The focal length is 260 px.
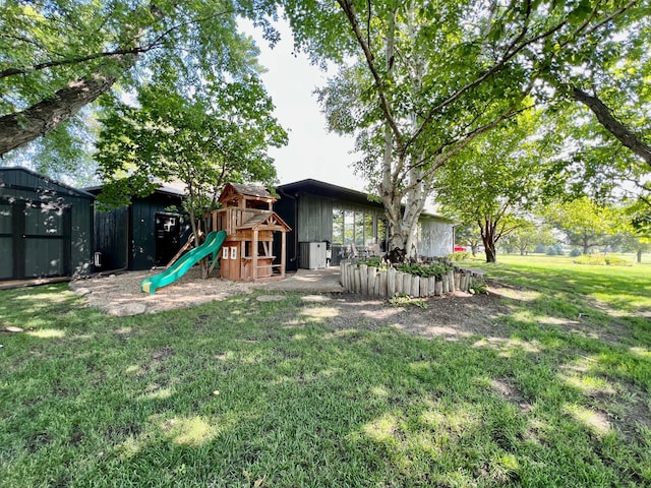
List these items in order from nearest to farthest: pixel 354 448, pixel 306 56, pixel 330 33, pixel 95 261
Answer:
pixel 354 448
pixel 330 33
pixel 306 56
pixel 95 261

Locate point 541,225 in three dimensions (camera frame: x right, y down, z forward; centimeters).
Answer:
(1605, -140, 1916)

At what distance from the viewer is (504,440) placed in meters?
1.74

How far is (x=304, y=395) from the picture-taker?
2.19m

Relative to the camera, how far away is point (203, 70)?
22.7ft

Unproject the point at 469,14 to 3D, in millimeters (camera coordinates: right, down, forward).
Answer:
(2910, -4638, 5215)

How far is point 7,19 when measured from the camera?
357cm

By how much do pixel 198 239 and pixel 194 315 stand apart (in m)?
4.63

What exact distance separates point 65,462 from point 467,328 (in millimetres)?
4453

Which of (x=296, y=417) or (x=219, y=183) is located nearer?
(x=296, y=417)

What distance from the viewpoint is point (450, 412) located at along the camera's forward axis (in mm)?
2002

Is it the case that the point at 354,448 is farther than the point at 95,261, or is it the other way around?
the point at 95,261

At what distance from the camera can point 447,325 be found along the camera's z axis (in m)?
4.07

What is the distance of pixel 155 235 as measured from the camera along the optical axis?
10203 mm

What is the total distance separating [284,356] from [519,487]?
7.03 ft

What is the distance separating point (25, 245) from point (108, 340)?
646 centimetres

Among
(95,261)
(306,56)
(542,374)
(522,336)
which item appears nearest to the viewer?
(542,374)

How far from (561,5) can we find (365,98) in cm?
236

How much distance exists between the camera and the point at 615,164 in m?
7.04

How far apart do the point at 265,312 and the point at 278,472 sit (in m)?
3.19

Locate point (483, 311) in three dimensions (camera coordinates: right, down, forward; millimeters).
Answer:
(2990, 1279, 4875)

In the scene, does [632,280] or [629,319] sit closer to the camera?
[629,319]

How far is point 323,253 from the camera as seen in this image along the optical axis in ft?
36.5
